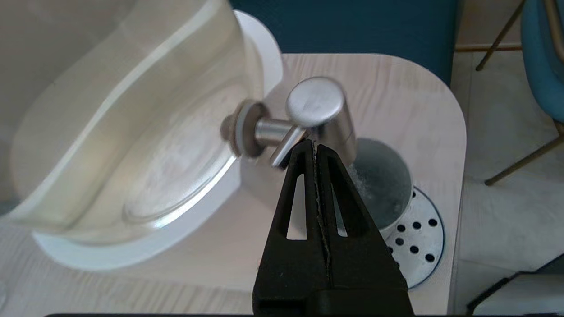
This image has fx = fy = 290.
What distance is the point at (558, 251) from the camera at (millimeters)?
Approximately 861 mm.
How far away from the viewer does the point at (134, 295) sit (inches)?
About 17.7 in.
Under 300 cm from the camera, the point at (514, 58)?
yes
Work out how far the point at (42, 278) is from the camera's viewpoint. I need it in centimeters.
Approximately 54.1 cm.
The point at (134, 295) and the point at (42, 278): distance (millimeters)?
Just about 236 mm.
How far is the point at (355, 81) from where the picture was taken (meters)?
It's about 0.471 m away.
